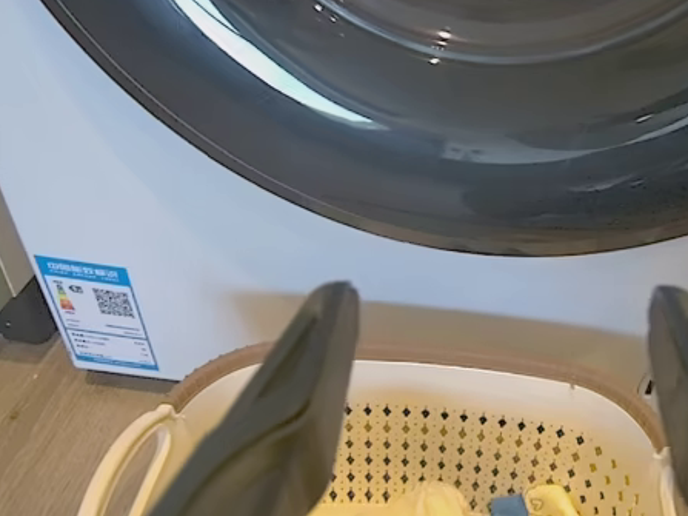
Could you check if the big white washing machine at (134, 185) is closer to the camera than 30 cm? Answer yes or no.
no
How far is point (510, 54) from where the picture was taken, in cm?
36.7 cm
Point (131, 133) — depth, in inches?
18.5 in
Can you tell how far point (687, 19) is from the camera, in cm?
31.9 cm
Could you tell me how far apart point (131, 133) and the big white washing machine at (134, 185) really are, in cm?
4.0 cm
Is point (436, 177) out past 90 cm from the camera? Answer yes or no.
no
